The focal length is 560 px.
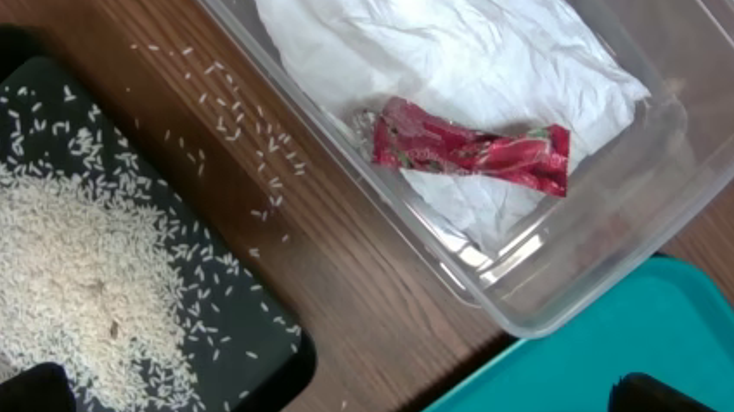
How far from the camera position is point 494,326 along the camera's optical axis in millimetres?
375

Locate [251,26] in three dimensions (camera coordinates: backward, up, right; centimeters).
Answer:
(-34.0, 11.0, -7.1)

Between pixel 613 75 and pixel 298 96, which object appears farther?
pixel 613 75

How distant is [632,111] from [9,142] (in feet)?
1.254

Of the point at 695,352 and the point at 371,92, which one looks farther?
the point at 695,352

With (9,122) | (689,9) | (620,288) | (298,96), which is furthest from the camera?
(620,288)

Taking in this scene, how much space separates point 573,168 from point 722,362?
6.78 inches

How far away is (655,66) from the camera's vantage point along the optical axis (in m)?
0.354

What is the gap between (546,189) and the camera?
342mm

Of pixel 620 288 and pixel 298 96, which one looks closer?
pixel 298 96

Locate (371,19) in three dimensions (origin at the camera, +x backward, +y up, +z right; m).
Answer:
(-0.319, 0.106, 0.002)

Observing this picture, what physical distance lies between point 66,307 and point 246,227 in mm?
124

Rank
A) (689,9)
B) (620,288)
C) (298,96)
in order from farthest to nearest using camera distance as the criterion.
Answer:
(620,288) > (689,9) > (298,96)

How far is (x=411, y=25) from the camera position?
33.2cm

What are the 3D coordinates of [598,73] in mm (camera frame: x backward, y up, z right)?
(-338, 79, 137)

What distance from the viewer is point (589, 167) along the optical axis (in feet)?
1.191

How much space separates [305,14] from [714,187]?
23.2 centimetres

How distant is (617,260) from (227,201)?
0.739 feet

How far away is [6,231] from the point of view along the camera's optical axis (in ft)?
1.122

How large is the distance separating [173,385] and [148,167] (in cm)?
14.0

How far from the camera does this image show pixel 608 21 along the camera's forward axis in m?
0.354

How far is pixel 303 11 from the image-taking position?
1.075ft

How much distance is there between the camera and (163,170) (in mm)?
350
